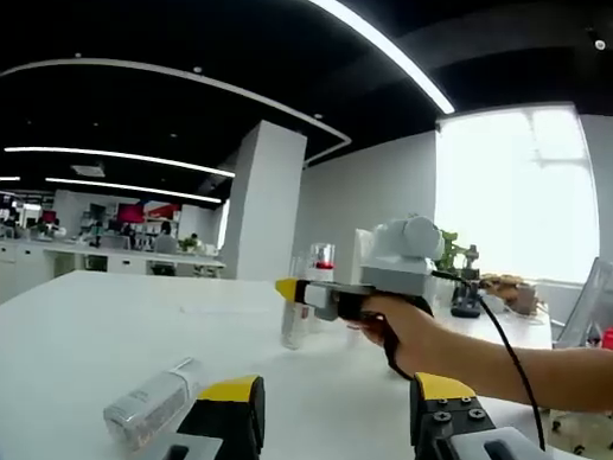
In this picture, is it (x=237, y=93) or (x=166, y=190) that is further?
(x=166, y=190)

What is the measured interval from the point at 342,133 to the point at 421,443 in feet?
11.434

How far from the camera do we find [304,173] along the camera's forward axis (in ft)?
14.684

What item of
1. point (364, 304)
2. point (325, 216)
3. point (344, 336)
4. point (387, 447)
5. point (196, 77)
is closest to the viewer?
point (387, 447)

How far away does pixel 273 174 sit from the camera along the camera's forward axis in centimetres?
309.7

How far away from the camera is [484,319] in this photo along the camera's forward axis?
608mm

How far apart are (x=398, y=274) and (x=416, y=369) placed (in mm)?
95

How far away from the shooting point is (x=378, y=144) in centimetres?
313.6

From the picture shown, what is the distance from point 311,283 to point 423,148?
2.822m

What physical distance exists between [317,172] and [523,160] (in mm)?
3114

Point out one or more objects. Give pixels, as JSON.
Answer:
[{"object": "clear bottle", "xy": [154, 400]}]

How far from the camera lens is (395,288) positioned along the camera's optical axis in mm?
213

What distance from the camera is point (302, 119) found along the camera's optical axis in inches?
116.88

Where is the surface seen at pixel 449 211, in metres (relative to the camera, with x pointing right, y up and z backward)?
(1.430, 0.224, -2.238)

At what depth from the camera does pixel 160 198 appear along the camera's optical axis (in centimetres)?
490.9

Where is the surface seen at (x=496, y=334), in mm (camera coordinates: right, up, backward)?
(449, -236, -432)

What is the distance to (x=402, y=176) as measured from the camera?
108.26 inches
